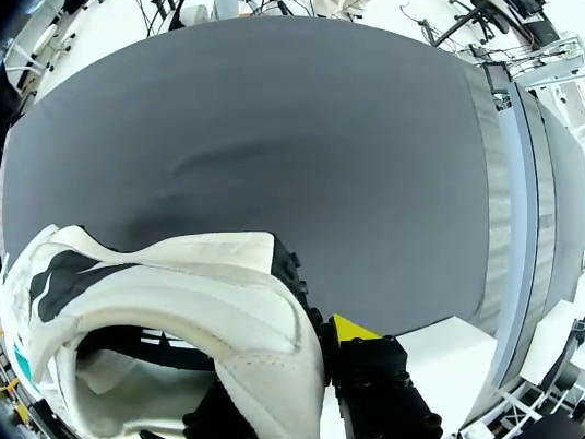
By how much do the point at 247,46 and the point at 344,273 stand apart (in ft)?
1.48

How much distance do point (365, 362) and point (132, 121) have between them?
47.2 centimetres

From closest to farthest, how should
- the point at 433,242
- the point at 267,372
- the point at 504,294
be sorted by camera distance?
1. the point at 267,372
2. the point at 433,242
3. the point at 504,294

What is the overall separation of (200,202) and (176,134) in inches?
4.94

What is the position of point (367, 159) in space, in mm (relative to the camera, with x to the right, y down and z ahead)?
(124, -102, 366)

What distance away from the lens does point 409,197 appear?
37.6 centimetres

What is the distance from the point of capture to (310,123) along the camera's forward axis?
35.4 centimetres

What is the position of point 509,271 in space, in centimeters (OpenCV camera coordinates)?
(60.7, 14.2, 42.1)

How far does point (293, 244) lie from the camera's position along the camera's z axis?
35.7 centimetres

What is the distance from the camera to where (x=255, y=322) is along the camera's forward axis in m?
0.07

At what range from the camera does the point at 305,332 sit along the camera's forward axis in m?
0.08

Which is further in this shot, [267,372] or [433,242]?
[433,242]

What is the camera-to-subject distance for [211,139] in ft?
1.11

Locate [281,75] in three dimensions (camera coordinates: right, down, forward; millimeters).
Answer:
(-25, -250, 347)

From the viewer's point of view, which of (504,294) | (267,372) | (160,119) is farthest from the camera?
(504,294)

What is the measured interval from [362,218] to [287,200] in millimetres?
127

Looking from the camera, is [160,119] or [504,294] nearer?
[160,119]

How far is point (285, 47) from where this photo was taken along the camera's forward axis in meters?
0.34

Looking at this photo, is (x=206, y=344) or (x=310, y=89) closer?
(x=206, y=344)

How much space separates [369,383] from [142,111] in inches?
18.68

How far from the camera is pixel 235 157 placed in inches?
13.55

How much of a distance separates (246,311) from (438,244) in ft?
1.42

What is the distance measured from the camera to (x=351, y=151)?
14.28 inches
